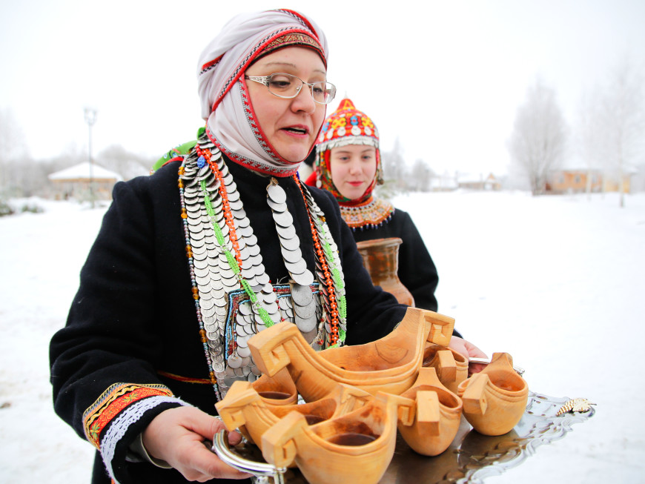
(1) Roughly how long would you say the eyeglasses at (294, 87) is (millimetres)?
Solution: roughly 149mm
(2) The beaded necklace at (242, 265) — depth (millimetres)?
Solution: roughly 760mm
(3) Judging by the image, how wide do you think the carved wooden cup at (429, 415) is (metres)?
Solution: roughly 0.068m
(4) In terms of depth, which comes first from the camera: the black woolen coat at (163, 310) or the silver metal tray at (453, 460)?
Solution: the silver metal tray
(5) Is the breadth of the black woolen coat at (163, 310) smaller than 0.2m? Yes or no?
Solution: no
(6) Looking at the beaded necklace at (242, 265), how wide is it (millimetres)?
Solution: roughly 239mm
